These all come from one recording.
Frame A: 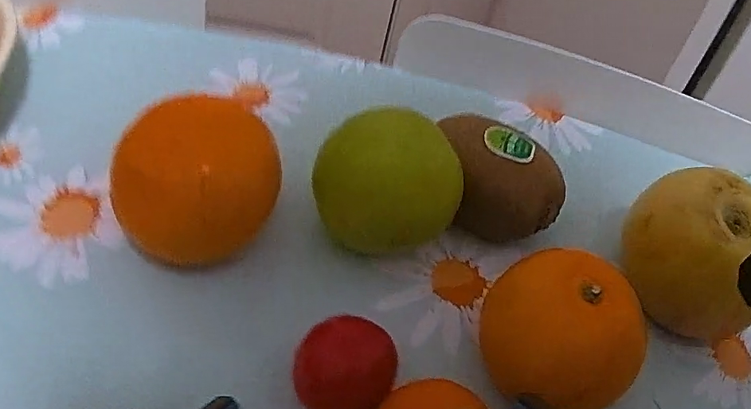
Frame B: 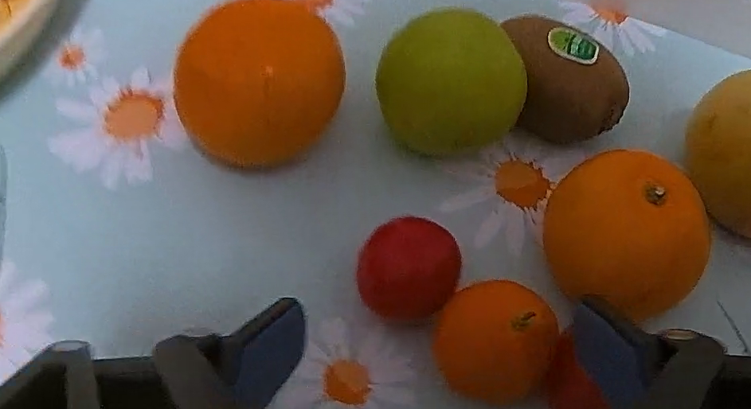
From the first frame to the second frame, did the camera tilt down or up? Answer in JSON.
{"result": "down"}
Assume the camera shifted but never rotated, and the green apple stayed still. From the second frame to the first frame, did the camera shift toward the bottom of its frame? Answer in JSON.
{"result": "no"}
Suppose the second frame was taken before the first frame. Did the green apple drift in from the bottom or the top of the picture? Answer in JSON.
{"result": "the top"}
